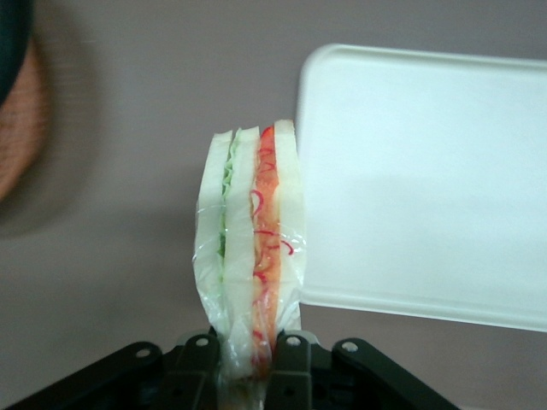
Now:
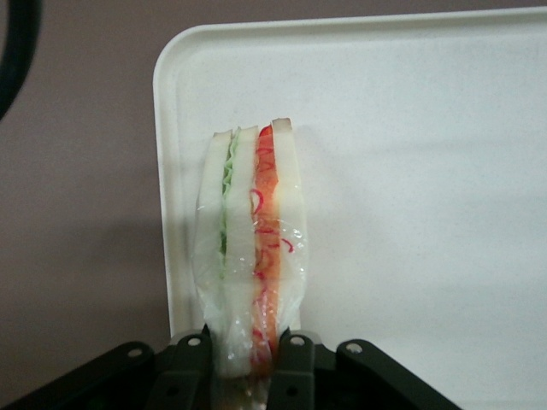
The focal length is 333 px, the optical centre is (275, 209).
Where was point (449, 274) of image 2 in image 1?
[463, 220]
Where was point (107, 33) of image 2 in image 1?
[270, 36]
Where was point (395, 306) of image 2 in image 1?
[425, 236]
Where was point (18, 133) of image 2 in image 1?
[200, 93]
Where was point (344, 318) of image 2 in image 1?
[392, 239]
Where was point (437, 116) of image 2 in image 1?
[472, 119]
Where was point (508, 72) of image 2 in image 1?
[521, 97]
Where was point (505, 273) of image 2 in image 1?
[498, 224]
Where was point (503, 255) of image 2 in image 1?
[499, 212]
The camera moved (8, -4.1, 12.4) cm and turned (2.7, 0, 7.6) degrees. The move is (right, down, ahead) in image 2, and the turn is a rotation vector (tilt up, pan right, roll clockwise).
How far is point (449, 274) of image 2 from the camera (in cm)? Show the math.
Match in image 1: (463, 220)
Lens distortion: small
Corrected for the turn = (463, 220) rotated by (-2.7, 0, -7.6) degrees = (464, 211)
Disparity in y = 211 - 274 = -63 px
Pixels from centre = 211 - 209 = 2 px
Depth = (focal length · move down - pixels from centre · move ahead) / disparity = (333 · (-4.1) - 2 · 12.4) / (-63) = (-1365.3 - 24.8) / (-63) = -1390.1 / (-63) = 22.1 cm
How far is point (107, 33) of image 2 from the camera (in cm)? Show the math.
Match in image 1: (270, 36)
Lens distortion: small
Corrected for the turn = (270, 36) rotated by (-2.7, 0, -7.6) degrees = (249, 58)
Disparity in x = 249 - 107 = 142 px
Pixels from centre = 249 - 275 = -26 px
Depth = (focal length · move right - pixels from centre · move ahead) / disparity = (333 · 8 - (-26) · 12.4) / 142 = (2664 - (-322.4)) / 142 = 2986.4 / 142 = 21.0 cm
